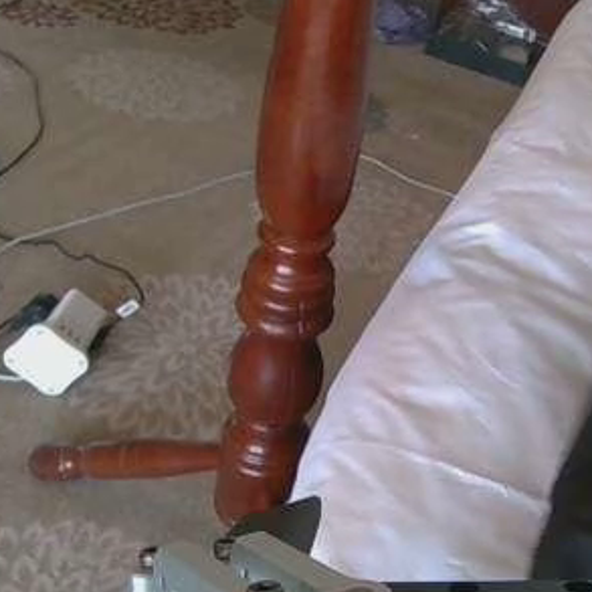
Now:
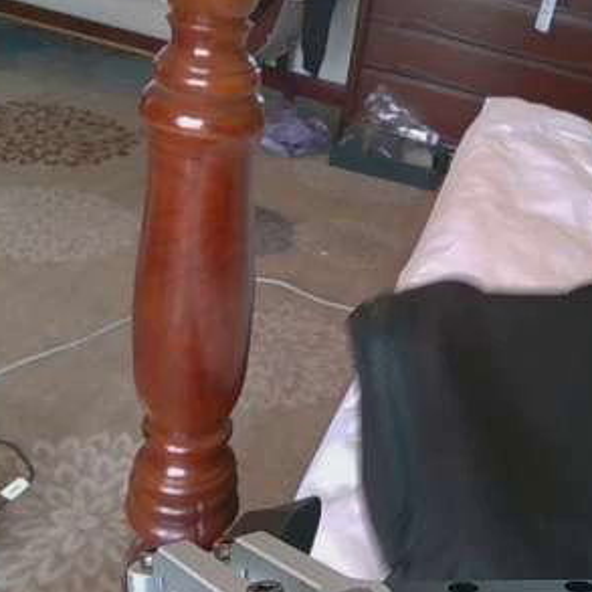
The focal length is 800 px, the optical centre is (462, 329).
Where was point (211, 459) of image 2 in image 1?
[314, 265]
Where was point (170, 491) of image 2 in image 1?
[278, 288]
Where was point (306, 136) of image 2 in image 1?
[405, 23]
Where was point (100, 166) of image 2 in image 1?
[206, 36]
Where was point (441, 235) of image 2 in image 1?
[532, 100]
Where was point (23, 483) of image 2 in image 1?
[135, 305]
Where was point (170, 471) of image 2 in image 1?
[280, 269]
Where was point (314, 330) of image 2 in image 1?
[400, 205]
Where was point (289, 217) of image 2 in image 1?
[383, 100]
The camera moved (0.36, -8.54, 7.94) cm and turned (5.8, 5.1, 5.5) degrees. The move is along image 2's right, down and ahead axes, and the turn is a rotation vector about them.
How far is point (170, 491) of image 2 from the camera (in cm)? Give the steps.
In image 1: (278, 288)
Lens distortion: small
Corrected for the turn = (278, 288) rotated by (-5.8, -5.1, -5.5) degrees = (202, 391)
Parallax in y = 391 − 491 = -100 px
Pixels from centre = 391 − 329 = 62 px
Depth = (focal length × move down − pixels from centre × move ahead) / parallax = (800 × (-8.54) − 62 × 7.94) / (-100) = (-6832 − 492.28) / (-100) = -7324.28 / (-100) = 73.2 cm
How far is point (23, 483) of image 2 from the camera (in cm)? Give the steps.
In image 1: (135, 305)
Lens distortion: small
Corrected for the turn = (135, 305) rotated by (-5.8, -5.1, -5.5) degrees = (50, 423)
Parallax in y = 423 − 483 = -60 px
Pixels from centre = 423 − 329 = 94 px
Depth = (focal length × move down − pixels from centre × move ahead) / parallax = (800 × (-8.54) − 94 × 7.94) / (-60) = (-6832 − 746.36) / (-60) = -7578.36 / (-60) = 126.3 cm
